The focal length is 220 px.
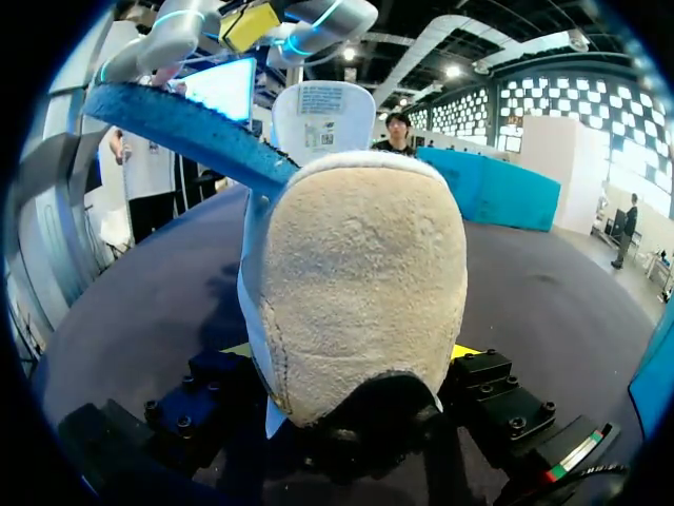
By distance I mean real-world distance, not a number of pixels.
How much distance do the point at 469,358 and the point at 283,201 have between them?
0.084 meters

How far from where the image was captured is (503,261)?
257 mm

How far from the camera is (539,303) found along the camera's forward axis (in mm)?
177

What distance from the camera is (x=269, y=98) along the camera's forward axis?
425.9 centimetres

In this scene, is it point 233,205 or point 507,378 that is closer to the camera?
point 507,378

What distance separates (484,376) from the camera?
2.41 inches

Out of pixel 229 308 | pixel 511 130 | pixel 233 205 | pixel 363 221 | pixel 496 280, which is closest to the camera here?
pixel 363 221

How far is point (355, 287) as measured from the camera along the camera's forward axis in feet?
0.169

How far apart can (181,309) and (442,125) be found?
759.3 centimetres

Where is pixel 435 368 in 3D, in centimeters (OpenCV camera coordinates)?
(2.5, 3.3, 5.8)

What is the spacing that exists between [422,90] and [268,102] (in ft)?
15.475

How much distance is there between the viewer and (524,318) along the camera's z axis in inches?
6.26

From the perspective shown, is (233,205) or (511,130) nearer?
(233,205)

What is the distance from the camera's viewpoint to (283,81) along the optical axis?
169.51 inches

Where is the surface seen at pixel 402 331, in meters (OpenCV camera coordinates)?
(0.013, 0.018, 0.053)

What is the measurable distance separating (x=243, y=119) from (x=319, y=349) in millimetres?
2160

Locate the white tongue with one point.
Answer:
(321, 110)

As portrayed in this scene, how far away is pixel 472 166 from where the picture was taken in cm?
37.2
